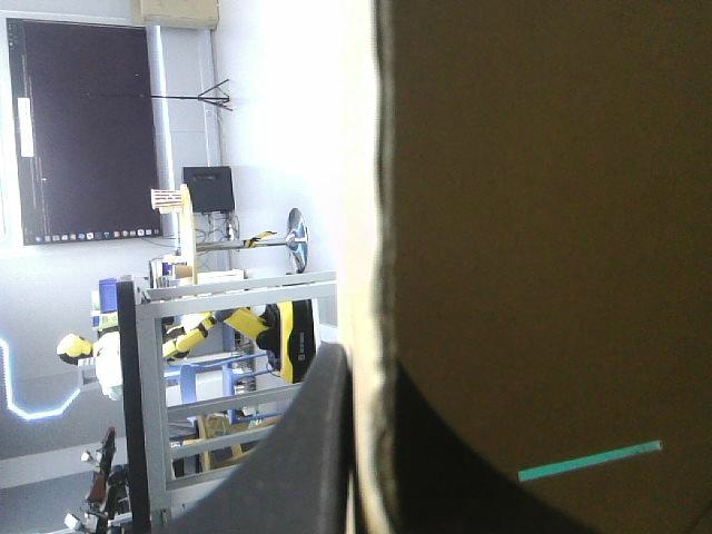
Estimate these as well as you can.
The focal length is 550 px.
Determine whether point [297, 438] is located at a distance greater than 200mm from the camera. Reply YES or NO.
NO

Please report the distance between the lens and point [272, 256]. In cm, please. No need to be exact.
598cm

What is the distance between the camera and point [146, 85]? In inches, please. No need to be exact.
231in

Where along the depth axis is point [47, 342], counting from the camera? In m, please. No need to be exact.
5.43m

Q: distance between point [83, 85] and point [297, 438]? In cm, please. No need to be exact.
637cm

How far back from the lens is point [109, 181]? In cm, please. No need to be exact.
570cm

